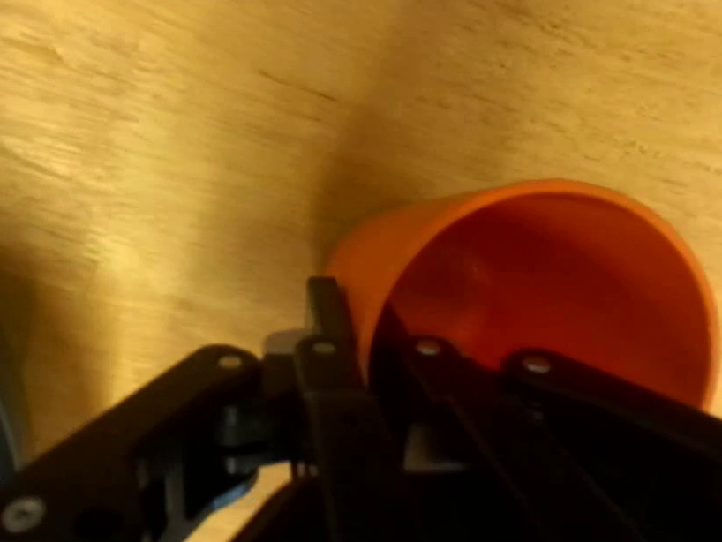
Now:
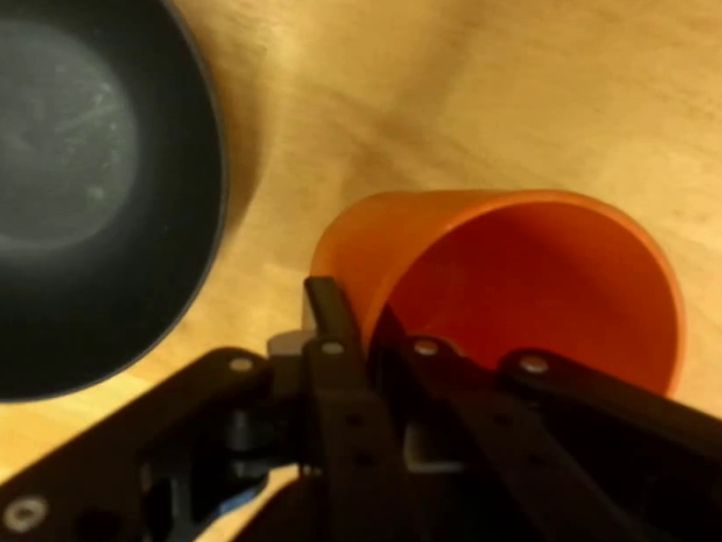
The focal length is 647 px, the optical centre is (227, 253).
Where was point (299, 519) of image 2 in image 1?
on the gripper
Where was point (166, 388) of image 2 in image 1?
on the gripper
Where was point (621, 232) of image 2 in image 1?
moved
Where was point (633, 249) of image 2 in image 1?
moved
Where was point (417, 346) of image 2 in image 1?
on the gripper
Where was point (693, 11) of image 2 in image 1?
hidden
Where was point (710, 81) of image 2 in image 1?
hidden
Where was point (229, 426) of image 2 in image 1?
on the gripper
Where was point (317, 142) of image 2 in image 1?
[170, 356]
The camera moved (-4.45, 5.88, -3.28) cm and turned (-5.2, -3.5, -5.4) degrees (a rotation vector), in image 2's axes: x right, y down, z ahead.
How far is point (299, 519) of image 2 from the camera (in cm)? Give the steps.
In image 1: it moves with the camera, so can't triangulate
Depth ≈ 8.6 cm
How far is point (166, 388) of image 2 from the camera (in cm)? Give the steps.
In image 1: it moves with the camera, so can't triangulate
Depth ≈ 11.3 cm
